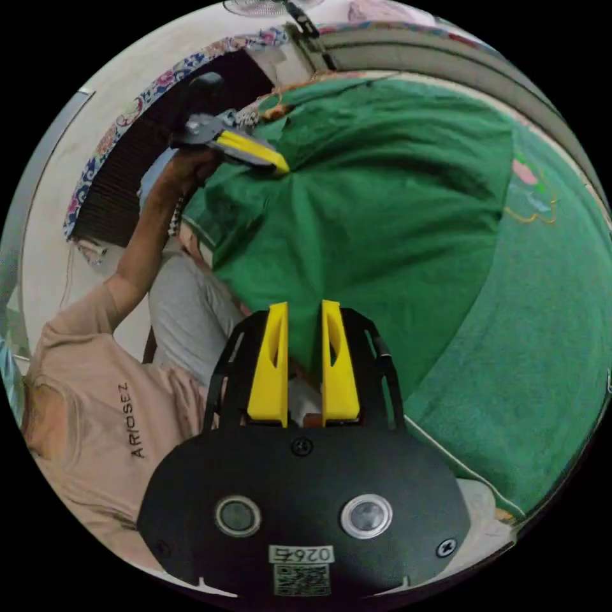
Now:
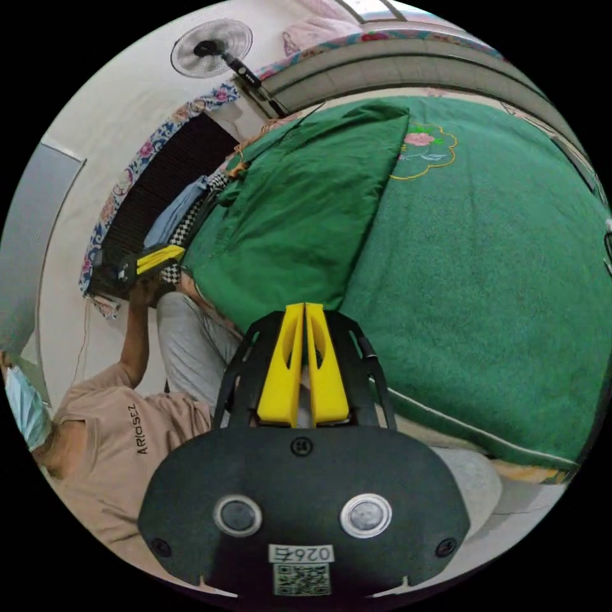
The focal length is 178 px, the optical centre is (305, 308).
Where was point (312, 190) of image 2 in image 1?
[411, 172]
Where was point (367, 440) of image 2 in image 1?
on the gripper
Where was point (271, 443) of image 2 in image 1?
on the gripper
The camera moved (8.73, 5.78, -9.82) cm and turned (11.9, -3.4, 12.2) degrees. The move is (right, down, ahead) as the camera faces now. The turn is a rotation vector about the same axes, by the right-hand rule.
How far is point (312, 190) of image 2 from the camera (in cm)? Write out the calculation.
Match in image 1: (411, 172)
Lens distortion: too large to triangulate
Estimated depth ≈ 27.2 cm
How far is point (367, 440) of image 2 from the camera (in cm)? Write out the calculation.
Match in image 1: it moves with the camera, so can't triangulate
Estimated depth ≈ 4.3 cm
